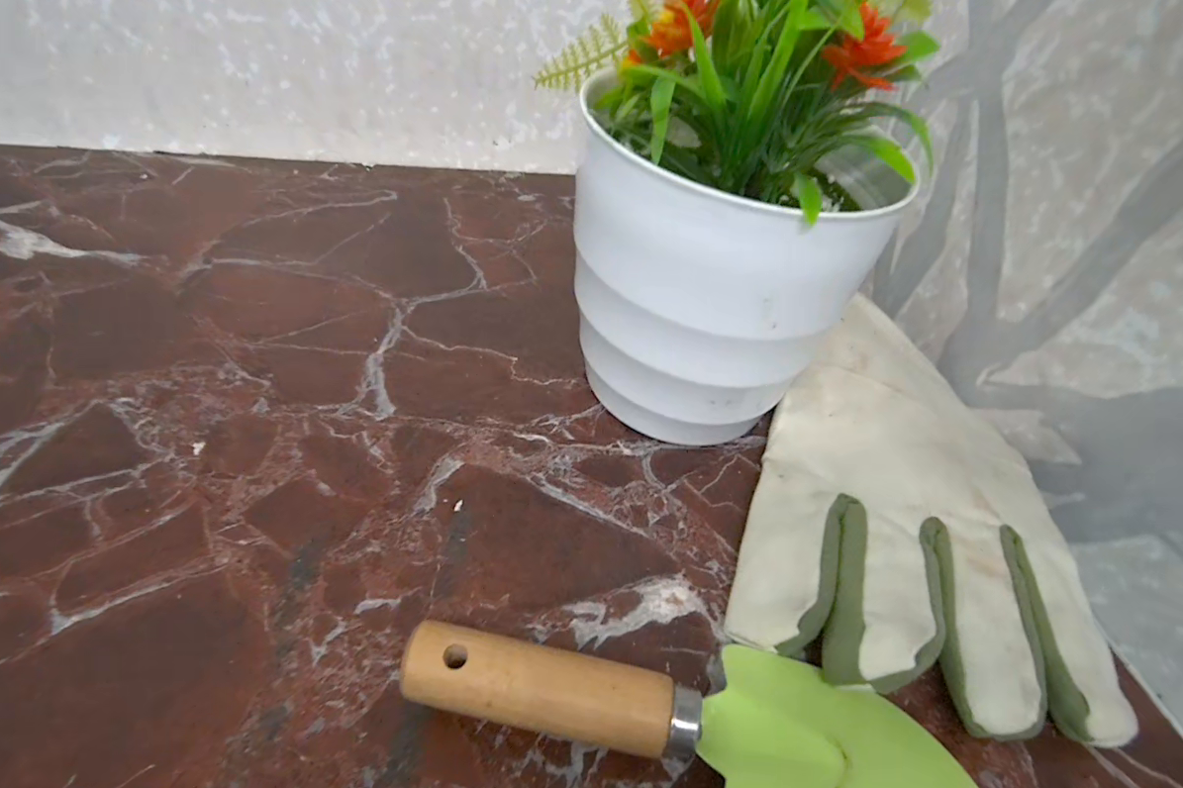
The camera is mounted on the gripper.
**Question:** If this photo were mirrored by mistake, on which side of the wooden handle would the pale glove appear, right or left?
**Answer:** left

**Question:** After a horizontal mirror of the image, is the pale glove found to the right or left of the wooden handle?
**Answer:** left

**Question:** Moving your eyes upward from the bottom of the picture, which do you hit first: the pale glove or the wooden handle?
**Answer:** the wooden handle

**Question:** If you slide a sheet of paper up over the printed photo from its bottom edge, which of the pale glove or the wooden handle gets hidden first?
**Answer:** the wooden handle

